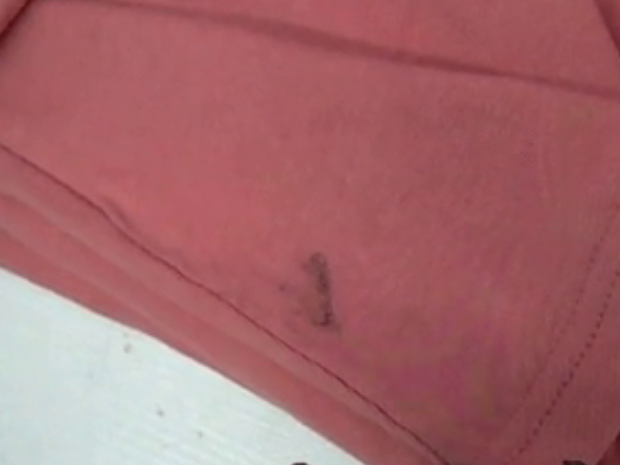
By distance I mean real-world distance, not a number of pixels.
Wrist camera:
Can you measure the spot at (209, 292) to the spot at (399, 321)?
Answer:
about 5.1 centimeters
Does the spot at (399, 321) or the spot at (174, 60) sit farther from the camera?
Answer:
the spot at (174, 60)
Range to the spot at (605, 119)?
Answer:
about 16.3 centimeters
